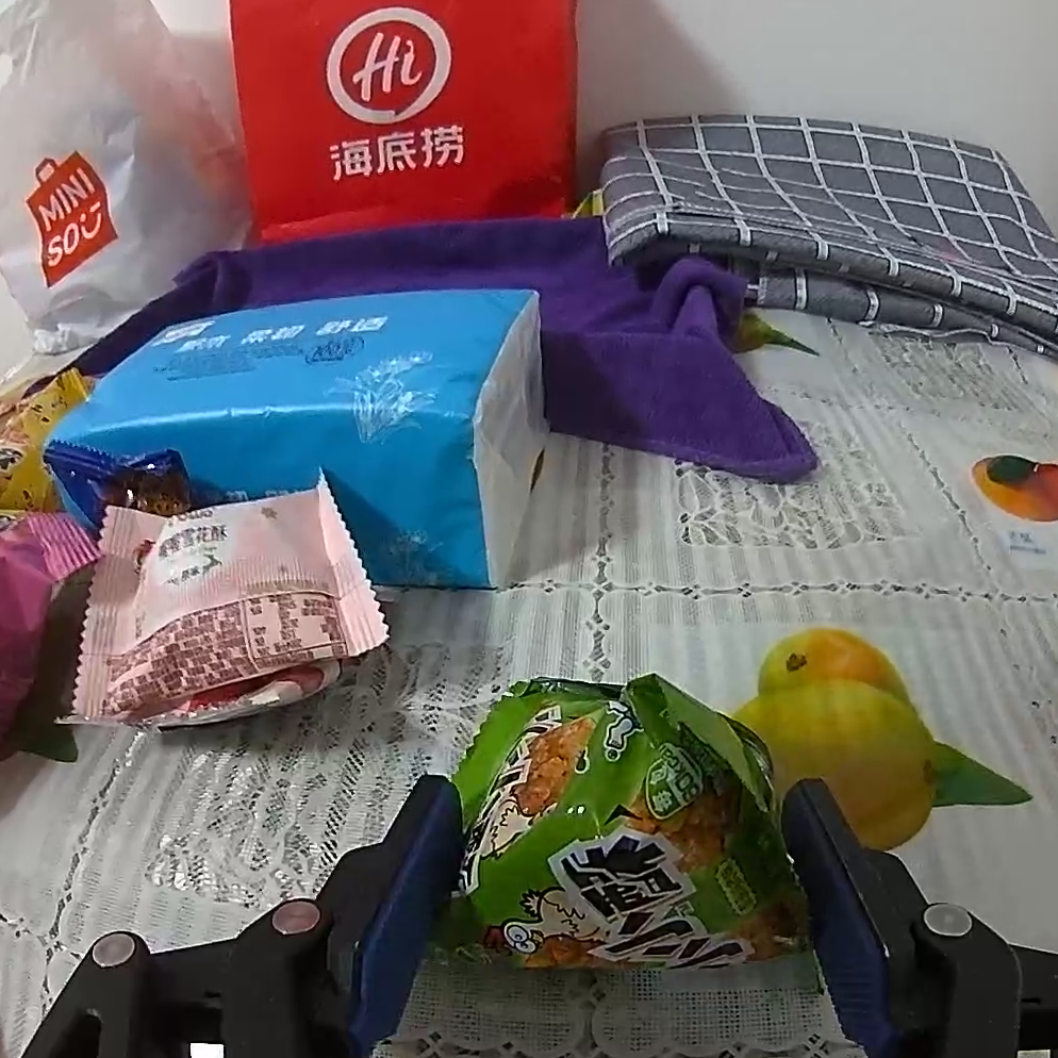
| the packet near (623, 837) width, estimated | 1.9 inches |
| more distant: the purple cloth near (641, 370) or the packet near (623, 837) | The purple cloth |
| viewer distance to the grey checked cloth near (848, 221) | 13.0 inches |
